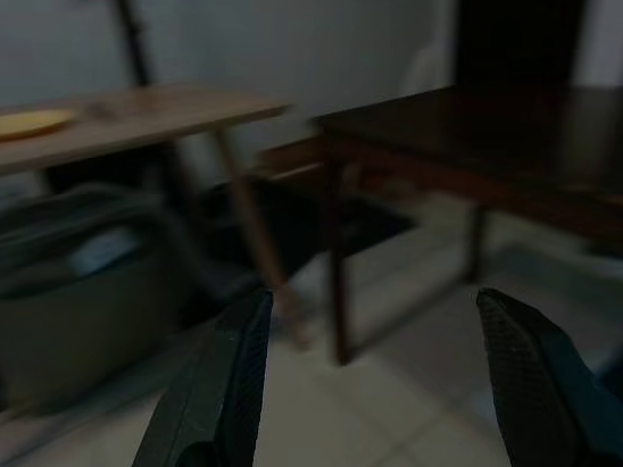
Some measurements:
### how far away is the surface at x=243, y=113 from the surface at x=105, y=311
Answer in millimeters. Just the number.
538

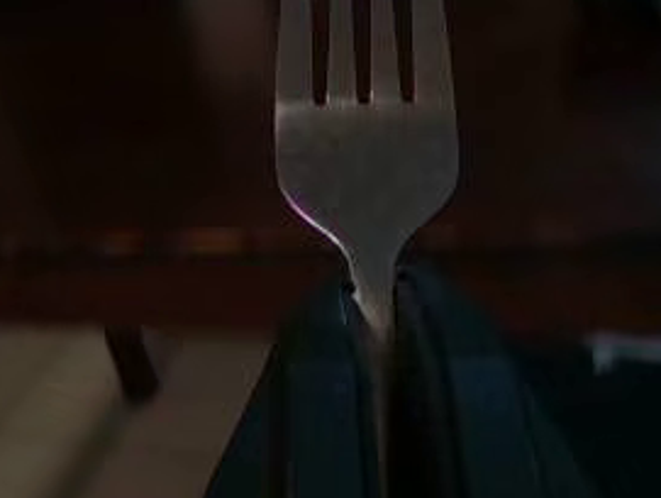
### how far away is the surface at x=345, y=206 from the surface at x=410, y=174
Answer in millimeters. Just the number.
9

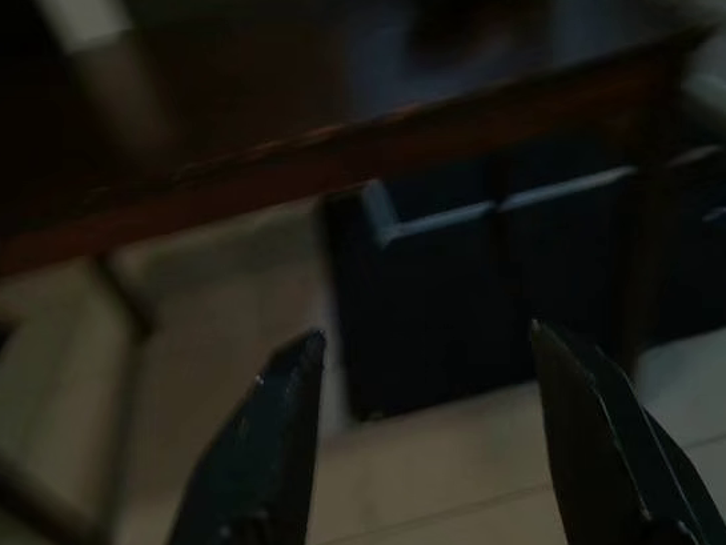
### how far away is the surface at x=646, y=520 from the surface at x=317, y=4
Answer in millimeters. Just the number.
959

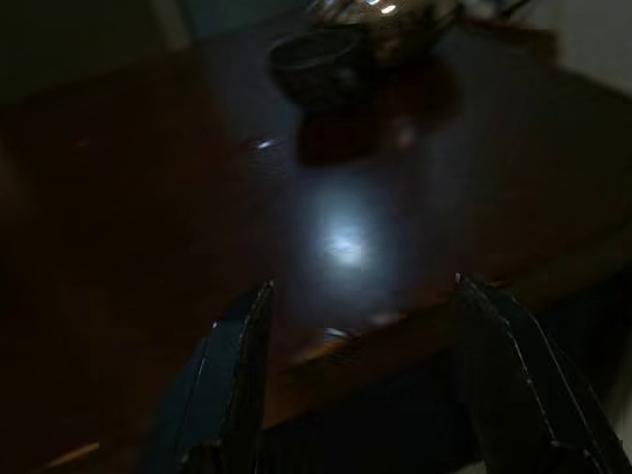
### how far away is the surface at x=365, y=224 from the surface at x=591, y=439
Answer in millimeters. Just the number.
266

